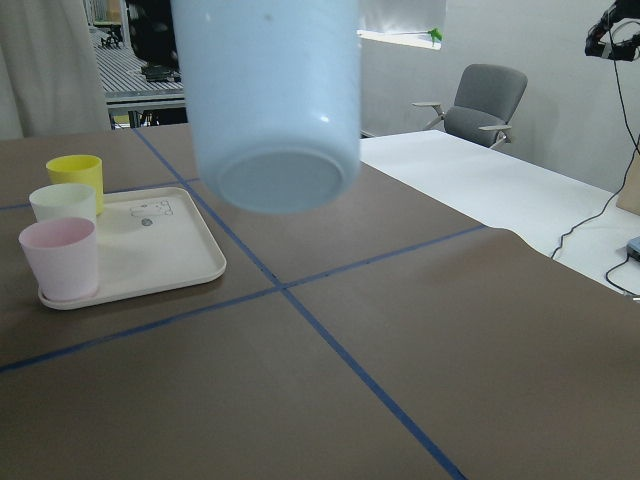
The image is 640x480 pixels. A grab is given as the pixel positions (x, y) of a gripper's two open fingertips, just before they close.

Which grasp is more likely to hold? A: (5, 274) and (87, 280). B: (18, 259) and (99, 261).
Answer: B

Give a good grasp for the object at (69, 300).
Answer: [[18, 261], [103, 242]]

